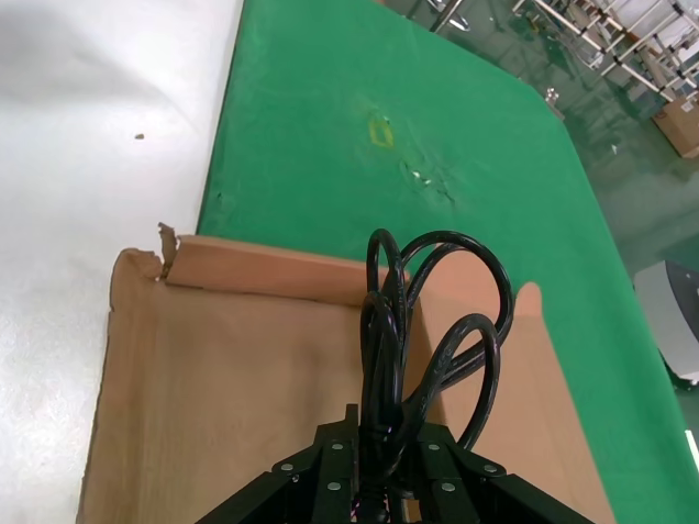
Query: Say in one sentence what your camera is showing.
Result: A black gripper is holding a looped bundle of black cable above an open cardboard box, with a green surface behind it.
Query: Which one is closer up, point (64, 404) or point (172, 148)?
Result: Point (64, 404)
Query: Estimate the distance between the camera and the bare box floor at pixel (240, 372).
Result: 288 mm
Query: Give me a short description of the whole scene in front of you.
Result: Your black gripper holds a coiled black cable over an open cardboard box with worn edges. The box sits across a shiny pale surface on the left and a green covering on the right. In the top right background there is a metal tube frame and another cardboard box on a greenish floor.
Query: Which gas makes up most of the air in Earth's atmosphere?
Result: Nitrogen
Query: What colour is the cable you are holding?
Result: Black
